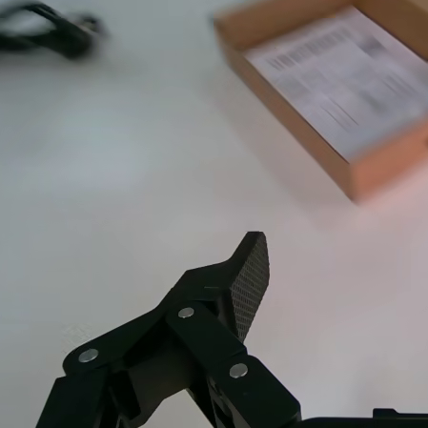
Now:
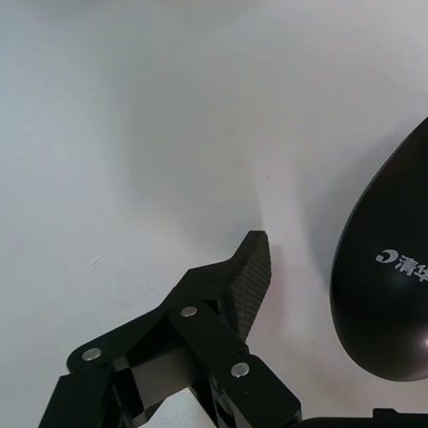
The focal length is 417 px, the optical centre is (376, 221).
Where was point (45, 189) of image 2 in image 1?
[336, 354]
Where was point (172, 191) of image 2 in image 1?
[403, 362]
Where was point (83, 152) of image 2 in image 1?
[354, 332]
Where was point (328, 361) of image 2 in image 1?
out of view
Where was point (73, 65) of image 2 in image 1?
[345, 273]
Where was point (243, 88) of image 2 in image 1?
out of view
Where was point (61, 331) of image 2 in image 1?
out of view
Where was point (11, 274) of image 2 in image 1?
[322, 406]
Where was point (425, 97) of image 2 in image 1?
out of view
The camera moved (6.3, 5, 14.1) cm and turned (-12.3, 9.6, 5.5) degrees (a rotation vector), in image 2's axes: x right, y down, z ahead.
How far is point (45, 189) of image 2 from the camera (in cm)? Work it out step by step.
Match in image 1: (336, 354)
Lens distortion: too large to triangulate
Depth ≈ 17.3 cm
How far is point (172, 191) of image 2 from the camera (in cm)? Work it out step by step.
Match in image 1: (403, 362)
Lens distortion: small
With the camera's turn undone = (403, 362) rotated by (12.3, -9.6, -5.5) degrees = (342, 268)
Parallax in x = 342 - 172 = 170 px
Pixels from centre = 342 - 376 = -34 px
Depth = (focal length × move right - pixels from centre × move ahead) / parallax = (417 × 6.3 - (-34) × 14.1) / 170 = (2627.1 - (-479.4)) / 170 = 3106.5 / 170 = 18.3 cm
